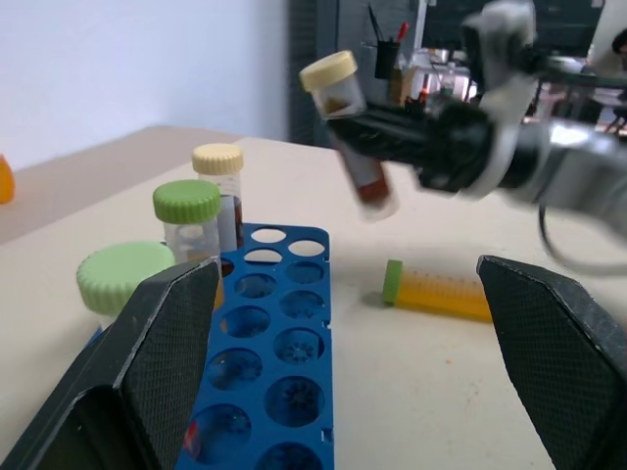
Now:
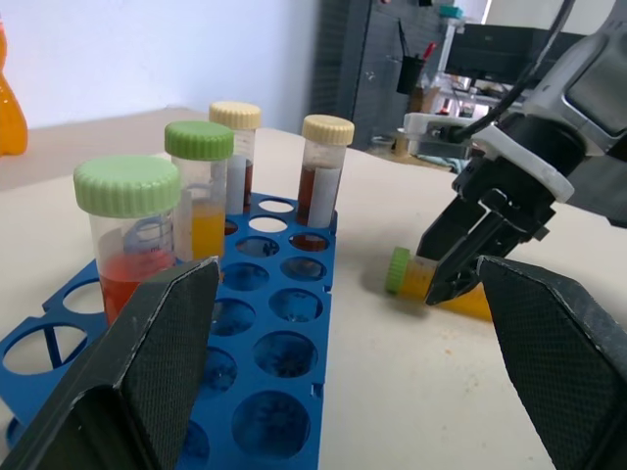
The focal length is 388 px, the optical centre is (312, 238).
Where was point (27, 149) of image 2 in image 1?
[16, 195]
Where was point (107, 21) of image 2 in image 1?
[76, 52]
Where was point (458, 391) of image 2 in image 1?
[461, 402]
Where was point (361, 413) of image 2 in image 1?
[371, 438]
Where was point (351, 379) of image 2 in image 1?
[359, 404]
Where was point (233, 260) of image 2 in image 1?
[233, 305]
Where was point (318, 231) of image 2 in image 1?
[313, 259]
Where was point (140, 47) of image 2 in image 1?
[113, 73]
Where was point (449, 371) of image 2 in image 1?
[450, 382]
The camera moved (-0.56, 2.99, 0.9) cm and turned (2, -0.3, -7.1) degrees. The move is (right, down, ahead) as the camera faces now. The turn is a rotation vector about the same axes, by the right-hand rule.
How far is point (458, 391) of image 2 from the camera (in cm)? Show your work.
In image 1: (461, 402)
Lens distortion: small
Without the rotation = (461, 402) rotated by (-2, 0.3, 7.1) degrees = (443, 436)
Parallax in y = 436 - 391 = 45 px
Pixels from centre = 436 - 238 = 198 px
Depth = (focal length × move down - pixels from centre × move ahead) / parallax = (388 × 2.99 - 198 × 0.9) / 45 = (1160.12 - 178.2) / 45 = 981.92 / 45 = 21.8 cm
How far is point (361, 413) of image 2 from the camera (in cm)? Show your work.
In image 1: (371, 438)
Lens distortion: small
Without the rotation = (371, 438) rotated by (-2, 0.3, 7.1) degrees = (348, 462)
Parallax in y = 462 - 413 = 49 px
Pixels from centre = 462 - 238 = 224 px
Depth = (focal length × move down - pixels from centre × move ahead) / parallax = (388 × 2.99 - 224 × 0.9) / 49 = (1160.12 - 201.6) / 49 = 958.52 / 49 = 19.6 cm
